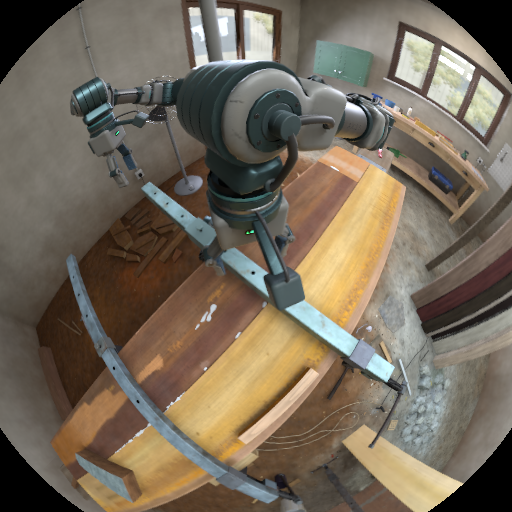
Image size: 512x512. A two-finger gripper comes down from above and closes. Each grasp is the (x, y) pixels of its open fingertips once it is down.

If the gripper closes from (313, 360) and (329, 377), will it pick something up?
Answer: No

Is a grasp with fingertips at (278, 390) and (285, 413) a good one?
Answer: Yes

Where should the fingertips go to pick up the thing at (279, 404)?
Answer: [[266, 399], [284, 417]]

